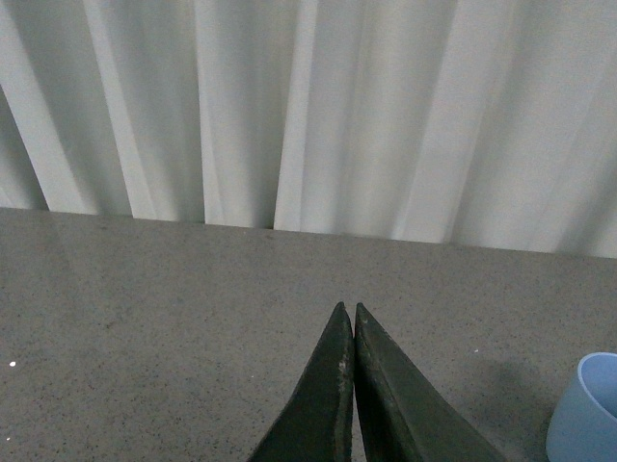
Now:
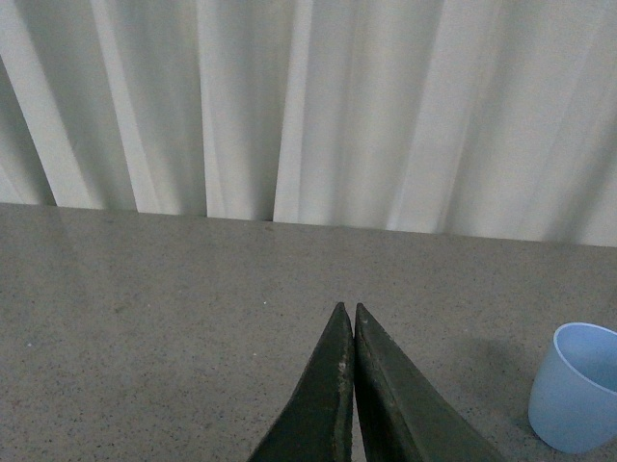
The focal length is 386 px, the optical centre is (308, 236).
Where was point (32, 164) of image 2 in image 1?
[23, 167]
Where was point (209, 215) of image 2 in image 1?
[207, 222]
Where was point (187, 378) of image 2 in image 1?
[180, 403]
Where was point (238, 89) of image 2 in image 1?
[238, 92]
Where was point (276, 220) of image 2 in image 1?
[276, 228]
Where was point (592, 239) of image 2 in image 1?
[606, 251]
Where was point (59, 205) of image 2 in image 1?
[51, 210]
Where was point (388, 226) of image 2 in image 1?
[393, 235]
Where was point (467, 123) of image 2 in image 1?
[478, 130]
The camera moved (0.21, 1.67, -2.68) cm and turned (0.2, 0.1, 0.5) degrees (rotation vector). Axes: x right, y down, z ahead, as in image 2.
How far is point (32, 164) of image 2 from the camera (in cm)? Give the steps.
Same point in image 1: (23, 167)
Lens distortion: small
Corrected for the turn = (23, 167) rotated by (-0.2, -0.1, -0.5) degrees = (22, 171)
Parallax in x = 22 - 32 = -10 px
Pixels from centre = 22 - 308 = -286 px
Depth = (focal length * move right - pixels from centre * move ahead) / parallax = (386 * 0.21 - (-286) * (-2.68)) / (-10) = (81.06 - 766.48) / (-10) = -685.42 / (-10) = 68.5 cm
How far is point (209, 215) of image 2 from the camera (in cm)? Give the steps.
Same point in image 1: (207, 222)
Lens distortion: small
Corrected for the turn = (207, 222) rotated by (-0.2, -0.1, -0.5) degrees = (206, 224)
Parallax in y = 224 - 215 = 9 px, too small to triangulate
Depth by eye ≈ 69.1 cm
